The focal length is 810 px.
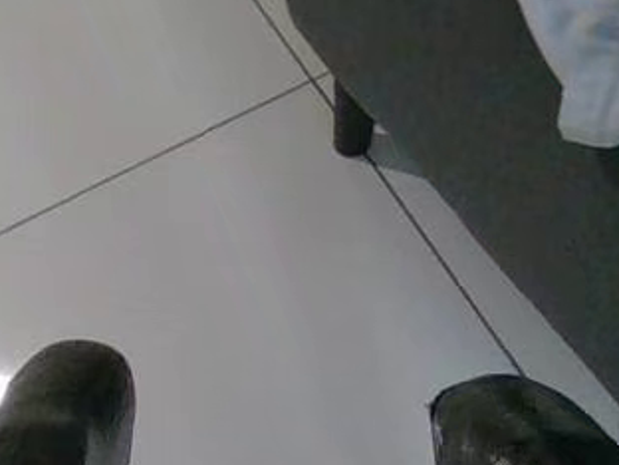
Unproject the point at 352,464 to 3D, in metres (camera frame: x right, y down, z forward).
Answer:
(0.033, 0.185, 0.645)

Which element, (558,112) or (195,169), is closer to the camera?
(558,112)

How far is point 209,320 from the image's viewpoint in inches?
29.51

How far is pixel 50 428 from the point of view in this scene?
73 millimetres

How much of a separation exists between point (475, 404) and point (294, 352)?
2.056 ft

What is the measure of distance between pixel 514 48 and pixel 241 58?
564 mm

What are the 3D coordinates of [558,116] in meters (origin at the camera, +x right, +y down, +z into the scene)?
(0.111, -0.051, 0.392)

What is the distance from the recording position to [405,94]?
1.814 ft

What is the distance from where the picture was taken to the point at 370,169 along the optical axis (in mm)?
824

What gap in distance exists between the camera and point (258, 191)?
828 mm

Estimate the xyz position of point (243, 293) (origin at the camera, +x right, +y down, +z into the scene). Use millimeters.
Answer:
(-64, 57, 762)

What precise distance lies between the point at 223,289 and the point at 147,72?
31.3 centimetres

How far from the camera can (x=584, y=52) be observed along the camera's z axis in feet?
1.136

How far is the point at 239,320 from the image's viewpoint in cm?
74.4

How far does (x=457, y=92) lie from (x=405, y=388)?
287 millimetres

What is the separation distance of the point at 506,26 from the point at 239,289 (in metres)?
0.421

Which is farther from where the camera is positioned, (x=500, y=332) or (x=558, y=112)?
(x=500, y=332)

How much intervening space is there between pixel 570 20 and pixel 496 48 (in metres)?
0.067

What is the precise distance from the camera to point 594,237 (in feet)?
1.347

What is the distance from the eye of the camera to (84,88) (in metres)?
0.951
